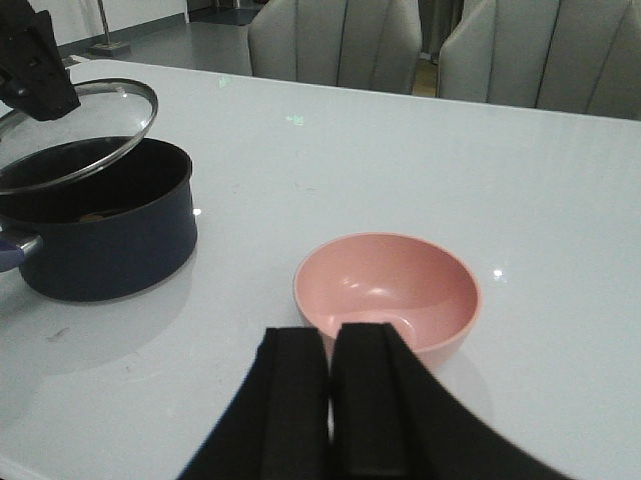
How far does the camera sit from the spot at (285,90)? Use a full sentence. In camera coordinates, the spot at (285,90) has a depth of 914 mm.
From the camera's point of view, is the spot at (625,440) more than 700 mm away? No
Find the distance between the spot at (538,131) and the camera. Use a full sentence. The camera is separated from the spot at (538,131) by 732 mm.
